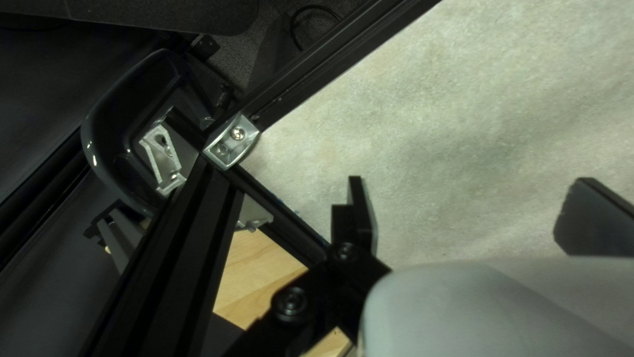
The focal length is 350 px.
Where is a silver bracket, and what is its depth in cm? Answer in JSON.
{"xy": [230, 140], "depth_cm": 22.6}
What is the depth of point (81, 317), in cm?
45.6
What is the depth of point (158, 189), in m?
0.200
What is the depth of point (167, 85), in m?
0.301
